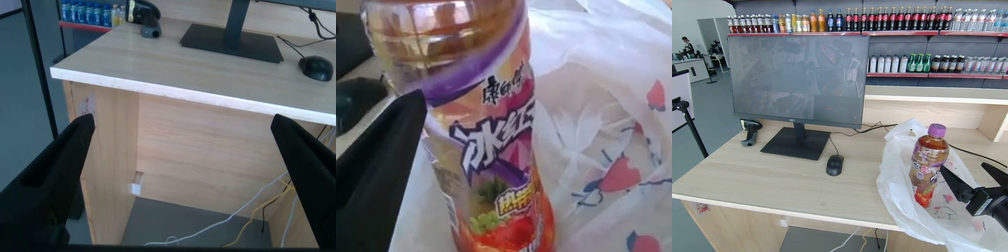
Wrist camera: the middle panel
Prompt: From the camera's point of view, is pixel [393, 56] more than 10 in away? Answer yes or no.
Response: no

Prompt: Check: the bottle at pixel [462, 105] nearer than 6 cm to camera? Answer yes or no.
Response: no

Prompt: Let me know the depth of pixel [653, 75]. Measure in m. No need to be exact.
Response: around 0.28 m

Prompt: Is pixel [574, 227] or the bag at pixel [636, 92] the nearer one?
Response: pixel [574, 227]

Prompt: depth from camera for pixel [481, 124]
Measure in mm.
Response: around 146 mm

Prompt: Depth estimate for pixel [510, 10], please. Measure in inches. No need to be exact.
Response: around 5 in

